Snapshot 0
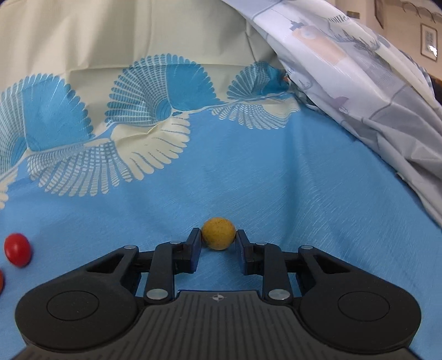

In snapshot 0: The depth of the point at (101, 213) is 6.4 inches.
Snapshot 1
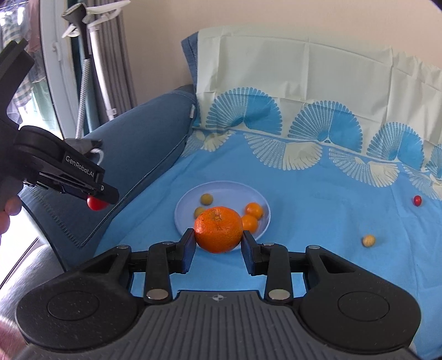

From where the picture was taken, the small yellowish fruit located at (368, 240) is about 12.8 inches away.
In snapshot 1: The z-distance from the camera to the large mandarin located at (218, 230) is 4.7 inches.
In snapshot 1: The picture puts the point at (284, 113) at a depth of 24.2 inches.
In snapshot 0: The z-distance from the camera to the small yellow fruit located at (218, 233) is 4.9 inches.
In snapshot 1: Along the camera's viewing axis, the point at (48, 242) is 10.5 inches out.
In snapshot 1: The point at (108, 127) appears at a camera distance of 18.1 inches.
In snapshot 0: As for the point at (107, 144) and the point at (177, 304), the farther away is the point at (107, 144).
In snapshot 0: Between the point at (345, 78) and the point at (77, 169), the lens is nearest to the point at (77, 169).
